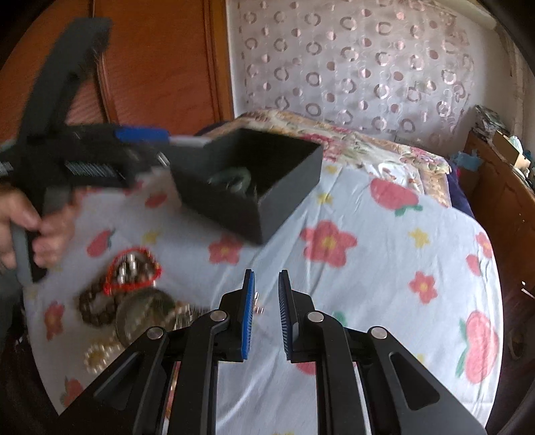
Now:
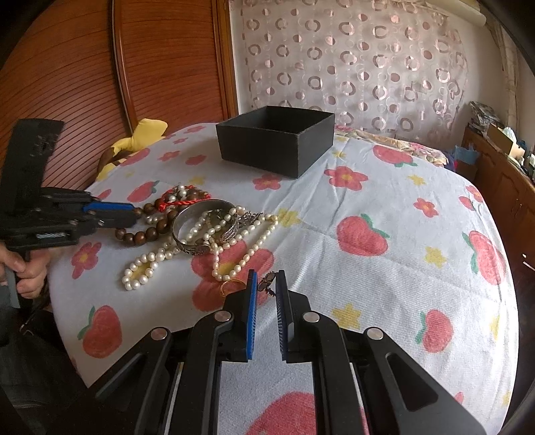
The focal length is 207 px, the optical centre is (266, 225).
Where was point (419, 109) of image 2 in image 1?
[421, 110]
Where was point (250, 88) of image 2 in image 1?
[246, 84]
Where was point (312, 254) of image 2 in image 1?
[260, 372]
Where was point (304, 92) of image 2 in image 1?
[301, 88]
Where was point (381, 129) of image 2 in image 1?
[381, 129]
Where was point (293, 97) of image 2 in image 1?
[290, 93]
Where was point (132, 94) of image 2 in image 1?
[114, 98]
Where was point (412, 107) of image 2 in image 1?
[415, 108]
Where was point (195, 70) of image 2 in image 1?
[184, 67]
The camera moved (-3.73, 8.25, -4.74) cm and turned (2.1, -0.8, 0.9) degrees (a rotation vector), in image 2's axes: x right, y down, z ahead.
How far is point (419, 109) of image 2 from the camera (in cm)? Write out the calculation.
In image 1: (421, 110)
Lens distortion: too large to triangulate
Depth ≈ 129.6 cm
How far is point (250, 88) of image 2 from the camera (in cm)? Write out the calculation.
In image 1: (246, 84)
Lens distortion: too large to triangulate
Depth ≈ 194.2 cm
